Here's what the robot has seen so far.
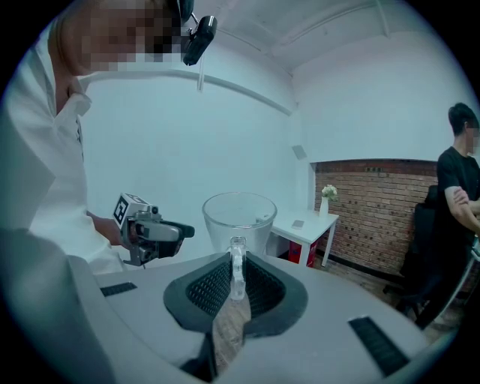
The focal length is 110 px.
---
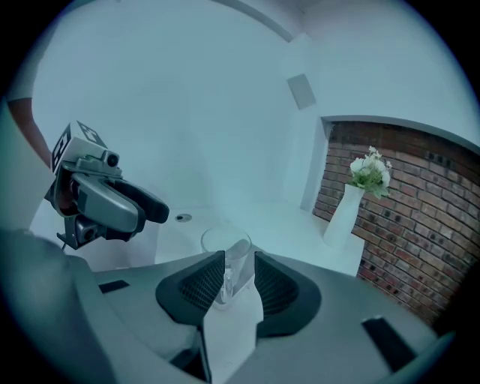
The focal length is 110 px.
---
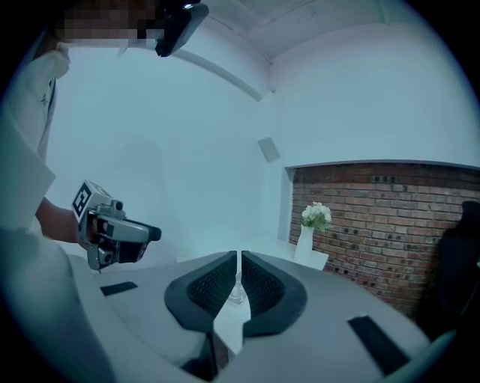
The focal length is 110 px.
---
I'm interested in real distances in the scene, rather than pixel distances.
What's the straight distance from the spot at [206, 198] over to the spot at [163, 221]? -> 28.4 cm
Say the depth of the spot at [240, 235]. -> 86.8 cm
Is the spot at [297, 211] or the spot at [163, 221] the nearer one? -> the spot at [163, 221]
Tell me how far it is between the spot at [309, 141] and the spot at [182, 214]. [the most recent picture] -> 108.0 cm
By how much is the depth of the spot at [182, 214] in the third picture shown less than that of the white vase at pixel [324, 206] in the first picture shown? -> 47.6 cm
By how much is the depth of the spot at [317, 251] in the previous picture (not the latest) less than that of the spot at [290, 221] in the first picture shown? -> 74.9 cm
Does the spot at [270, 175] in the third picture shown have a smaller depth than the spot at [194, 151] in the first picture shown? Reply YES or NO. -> NO
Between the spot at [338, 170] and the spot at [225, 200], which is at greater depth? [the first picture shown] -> the spot at [338, 170]
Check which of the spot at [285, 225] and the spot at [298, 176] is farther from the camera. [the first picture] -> the spot at [298, 176]
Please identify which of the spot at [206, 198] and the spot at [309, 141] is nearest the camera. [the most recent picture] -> the spot at [206, 198]
